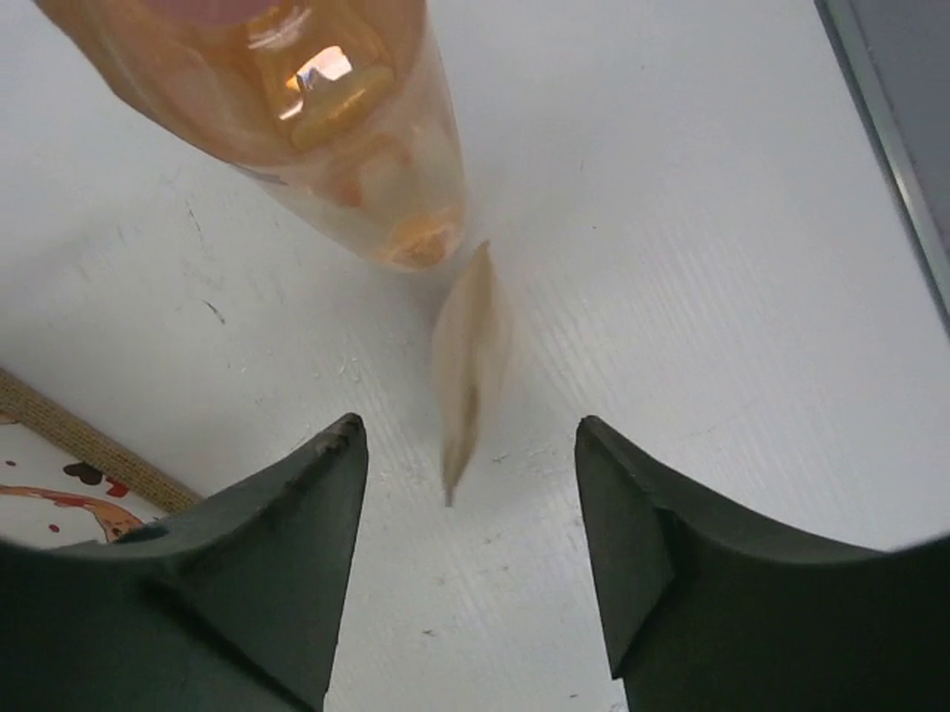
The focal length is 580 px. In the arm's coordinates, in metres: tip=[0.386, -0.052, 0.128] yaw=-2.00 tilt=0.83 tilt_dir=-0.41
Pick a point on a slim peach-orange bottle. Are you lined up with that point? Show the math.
Slim peach-orange bottle: at (318, 95)
Spot straight below the gripper: (477, 386)
Error right in the picture ≈ -0.023 m
Error up in the picture ≈ 0.062 m
Picture right, in the arm's axes = (cos(yaw), sin(yaw)) = (cos(-2.00), sin(-2.00)) = (-0.416, -0.909)
Picture up, in the arm's axes = (-sin(yaw), cos(yaw)) = (0.909, -0.416)
Move = error right · picture right + error up · picture up = -0.023 · (-0.416, -0.909) + 0.062 · (0.909, -0.416) = (0.066, -0.005) m
Target = tip + move = (0.386, -0.052) + (0.066, -0.005) = (0.452, -0.057) m
Distance to move = √(0.066² + (-0.005)²) = 0.066 m
Lined up (within 0.02 m)? 0.066 ≥ 0.02, so no
